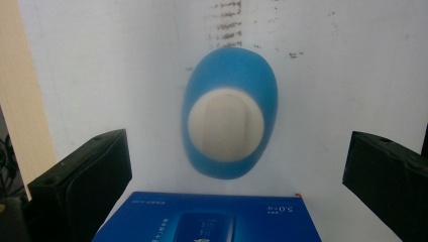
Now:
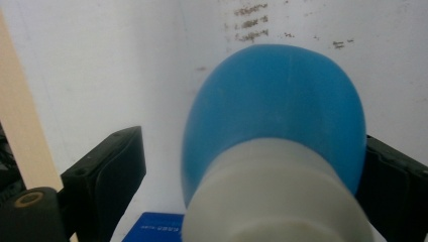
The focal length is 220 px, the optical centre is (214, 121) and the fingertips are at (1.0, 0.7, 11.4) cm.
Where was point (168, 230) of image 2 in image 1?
[156, 203]
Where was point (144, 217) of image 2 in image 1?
[134, 194]
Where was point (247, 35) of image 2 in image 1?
[226, 45]
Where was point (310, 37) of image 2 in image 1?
[272, 49]
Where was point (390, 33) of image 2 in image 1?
[328, 49]
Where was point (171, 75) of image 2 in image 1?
[164, 73]
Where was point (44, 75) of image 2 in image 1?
[53, 68]
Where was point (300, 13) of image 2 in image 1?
[265, 30]
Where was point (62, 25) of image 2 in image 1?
[73, 27]
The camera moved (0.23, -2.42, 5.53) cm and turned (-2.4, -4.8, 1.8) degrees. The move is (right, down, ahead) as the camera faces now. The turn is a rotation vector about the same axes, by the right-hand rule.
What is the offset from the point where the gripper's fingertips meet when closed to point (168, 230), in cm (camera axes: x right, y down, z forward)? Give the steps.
In image 1: (156, 203)
Lens distortion: small
Without the rotation = (156, 203) rotated by (2.4, 4.8, -1.8) degrees = (178, 193)
Parallax in y = 193 - 230 = -37 px
Pixels from centre = 193 - 121 = 72 px
Depth = (focal length · move down - pixels from centre · move ahead) / parallax = (220 · (-2.42) - 72 · 5.53) / (-37) = (-532.4 - 398.16) / (-37) = -930.56 / (-37) = 25.2 cm
Right of the camera ≈ -5.3 cm
Down from the camera ≈ 12.7 cm
Offset = (right, down, depth) - fingertips = (-5.3, 12.7, 25.2) - (1.0, 0.7, 11.4) = (-6.3, 12.0, 13.8) cm
Between the fingers? no
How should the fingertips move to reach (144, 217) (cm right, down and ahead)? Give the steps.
In image 1: (134, 194)
Lens distortion: small
Without the rotation = (134, 194) rotated by (2.4, 4.8, -1.8) degrees = (157, 184)
Parallax in y = 184 - 217 = -33 px
Pixels from centre = 184 - 121 = 63 px
Depth = (focal length · move down - pixels from centre · move ahead) / parallax = (220 · (-2.42) - 63 · 5.53) / (-33) = (-532.4 - 348.39) / (-33) = -880.79 / (-33) = 26.7 cm
Right of the camera = (x - centre x) · depth / focal length = (144 - 214) · 26.7 / 220 = -8.5 cm
Down from the camera = (y - centre y) · depth / focal length = (217 - 121) · 26.7 / 220 = 11.7 cm
Offset = (right, down, depth) - fingertips = (-8.5, 11.7, 26.7) - (1.0, 0.7, 11.4) = (-9.5, 11.0, 15.3) cm
Between the fingers? no
